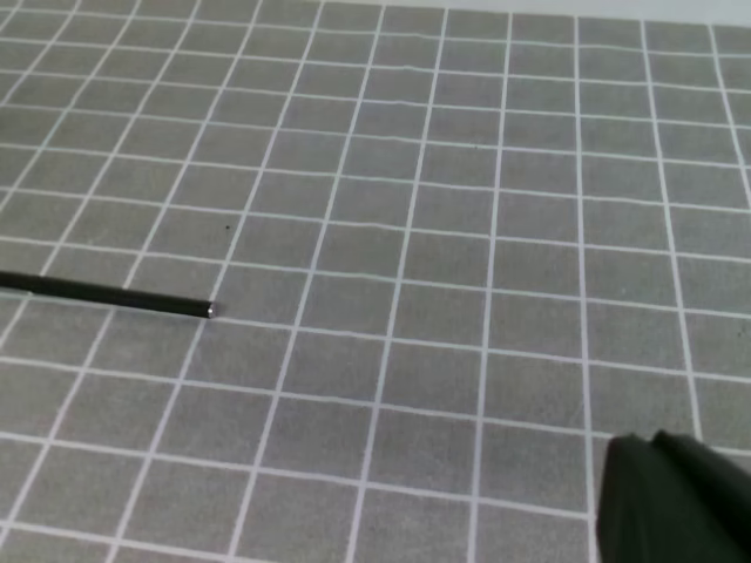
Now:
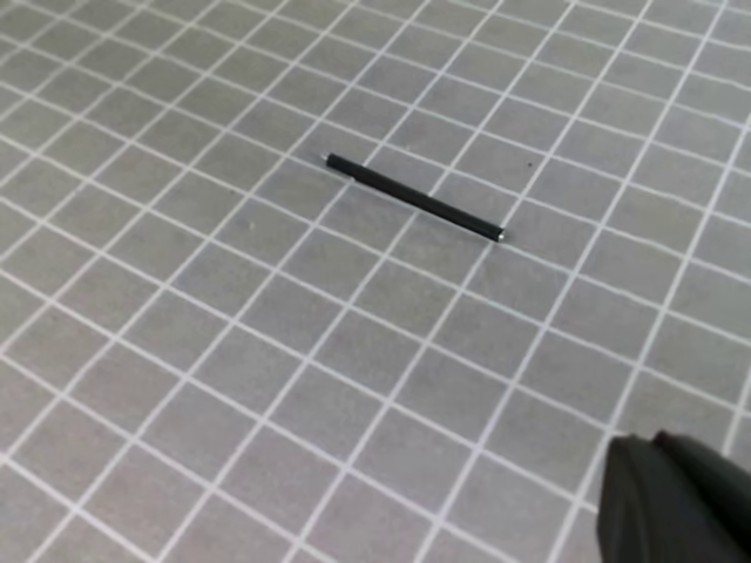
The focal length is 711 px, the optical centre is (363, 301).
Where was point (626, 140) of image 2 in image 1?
[316, 180]
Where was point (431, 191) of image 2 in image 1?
[125, 283]
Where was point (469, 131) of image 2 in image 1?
[157, 208]
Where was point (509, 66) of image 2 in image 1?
[185, 132]
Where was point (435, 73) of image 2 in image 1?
[107, 156]
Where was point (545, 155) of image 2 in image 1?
[241, 214]
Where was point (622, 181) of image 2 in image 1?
[322, 221]
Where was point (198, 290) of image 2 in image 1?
out of view
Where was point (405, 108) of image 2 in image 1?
[79, 200]
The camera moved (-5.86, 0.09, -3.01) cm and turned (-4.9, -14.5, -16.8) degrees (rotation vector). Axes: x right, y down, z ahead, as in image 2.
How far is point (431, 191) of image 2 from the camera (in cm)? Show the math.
Same point in image 1: (125, 283)
Lens distortion: small
Without the rotation = (125, 283) rotated by (4.9, 14.5, 16.8) degrees = (333, 185)
Parallax in x = 333 - 431 = -98 px
Pixels from centre = 333 - 363 = -30 px
Depth = (focal length · move right - pixels from centre · move ahead) / parallax = (711 · (-5.86) - (-30) · (-3.01)) / (-98) = (-4166.46 - 90.3) / (-98) = -4256.76 / (-98) = 43.4 cm
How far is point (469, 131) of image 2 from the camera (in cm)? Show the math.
Same point in image 1: (157, 208)
Lens distortion: small
Without the rotation = (157, 208) rotated by (4.9, 14.5, 16.8) degrees = (382, 121)
Parallax in x = 382 - 469 = -87 px
Pixels from centre = 382 - 363 = 19 px
Depth = (focal length · move right - pixels from centre · move ahead) / parallax = (711 · (-5.86) - 19 · (-3.01)) / (-87) = (-4166.46 - (-57.19)) / (-87) = -4109.27 / (-87) = 47.2 cm
